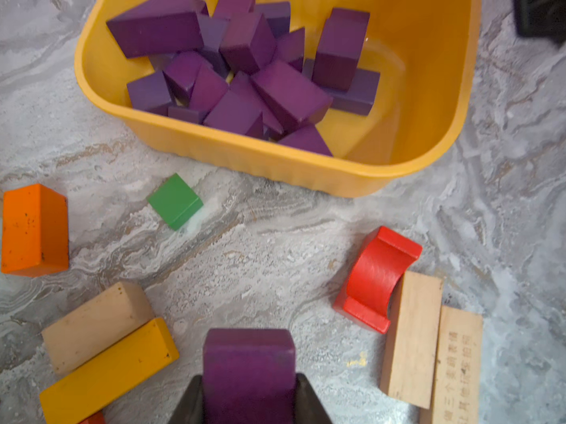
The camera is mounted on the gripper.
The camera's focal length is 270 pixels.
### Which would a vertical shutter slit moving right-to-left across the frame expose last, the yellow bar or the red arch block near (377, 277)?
the yellow bar

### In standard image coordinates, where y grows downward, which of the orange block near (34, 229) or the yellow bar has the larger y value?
the yellow bar

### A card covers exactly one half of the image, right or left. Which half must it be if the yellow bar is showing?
right

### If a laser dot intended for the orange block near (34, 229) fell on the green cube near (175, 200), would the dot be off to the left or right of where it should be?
right

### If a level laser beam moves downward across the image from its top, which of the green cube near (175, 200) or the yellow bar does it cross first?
the green cube

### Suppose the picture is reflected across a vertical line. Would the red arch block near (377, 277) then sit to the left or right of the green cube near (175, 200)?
left

